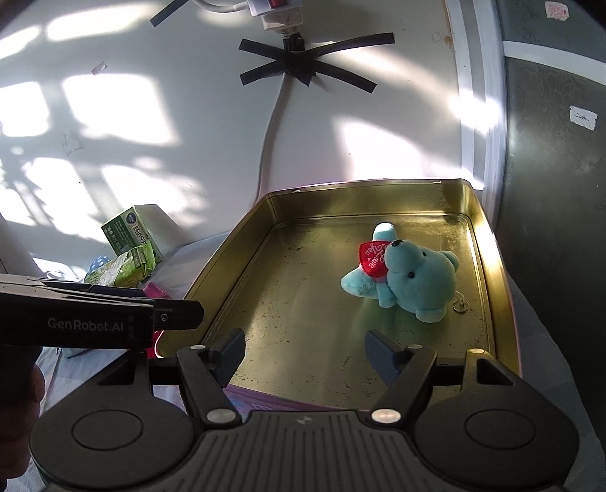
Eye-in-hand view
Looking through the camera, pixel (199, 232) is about 51.2 centimeters away.
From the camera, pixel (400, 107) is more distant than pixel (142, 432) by 33.1 centimeters.
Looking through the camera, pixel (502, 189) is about 35.3 centimeters away.
